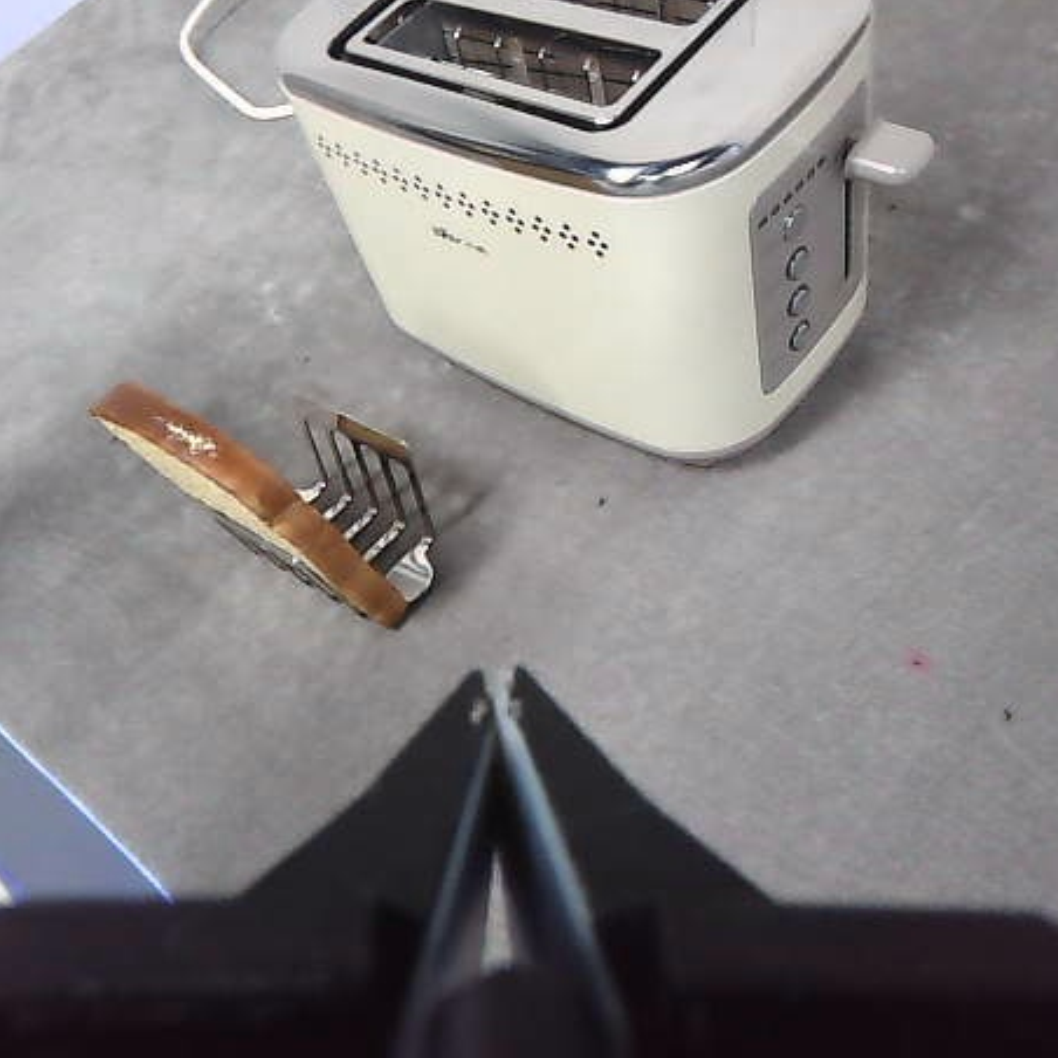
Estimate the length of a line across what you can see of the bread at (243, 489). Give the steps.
Actual size ~ 15.8 cm
Edges: (107, 394), (406, 604)
Size in pixels = sqrt((406 - 107)**2 + (604 - 394)**2) = 365 px
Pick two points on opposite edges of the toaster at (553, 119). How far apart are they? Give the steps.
Actual size ~ 27.3 cm
Edges: (304, 8), (864, 258)
Size in pixels = sqrt((864 - 304)**2 + (258 - 8)**2) = 613 px
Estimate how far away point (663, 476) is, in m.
0.50
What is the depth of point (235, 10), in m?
0.87
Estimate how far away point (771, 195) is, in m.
0.38
